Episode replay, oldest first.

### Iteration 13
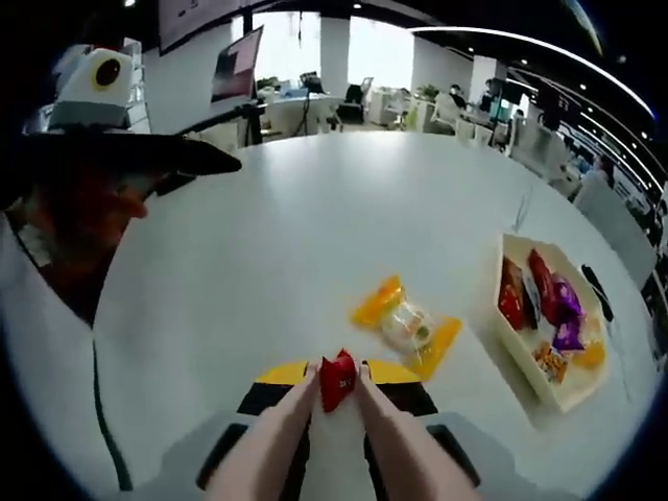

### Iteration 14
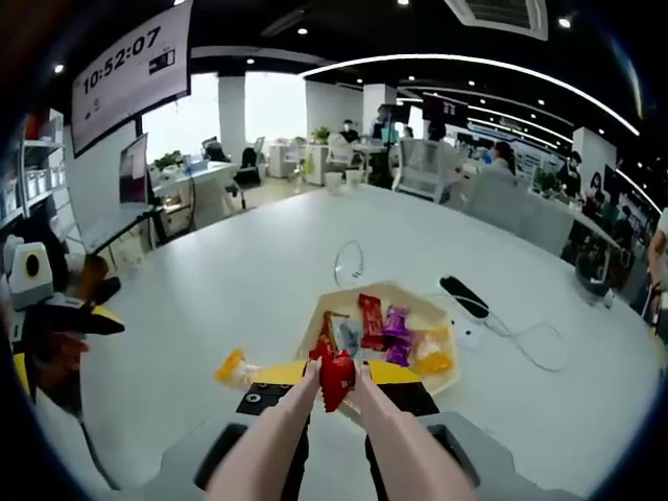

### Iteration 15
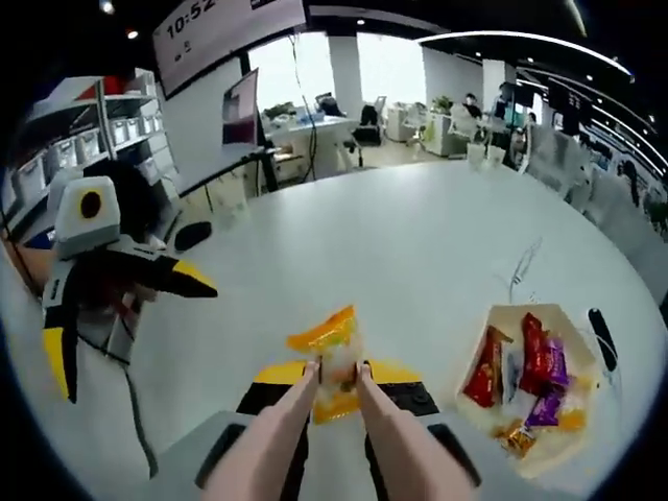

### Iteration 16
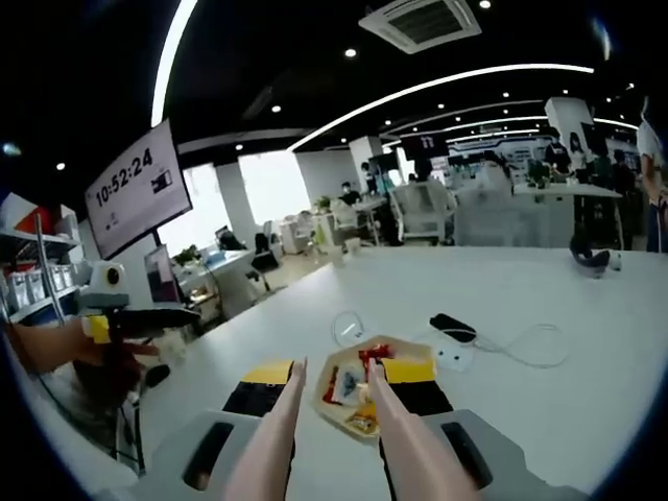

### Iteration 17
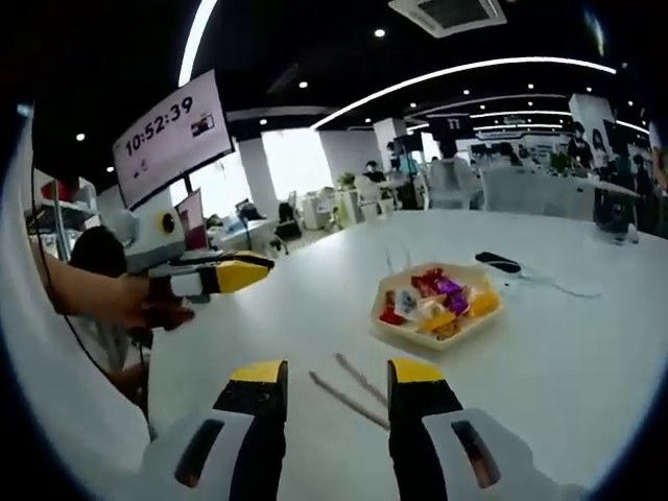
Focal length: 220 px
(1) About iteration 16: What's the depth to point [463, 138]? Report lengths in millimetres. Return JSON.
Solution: {"answer_mm": 4954}
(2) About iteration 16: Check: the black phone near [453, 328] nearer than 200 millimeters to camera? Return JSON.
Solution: {"answer": false}
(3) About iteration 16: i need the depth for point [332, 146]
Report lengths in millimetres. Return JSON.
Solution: {"answer_mm": 5983}
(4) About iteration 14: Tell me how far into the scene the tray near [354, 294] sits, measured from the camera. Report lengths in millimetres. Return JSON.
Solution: {"answer_mm": 342}
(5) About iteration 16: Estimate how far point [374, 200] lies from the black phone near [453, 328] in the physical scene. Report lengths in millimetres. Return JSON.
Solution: {"answer_mm": 3926}
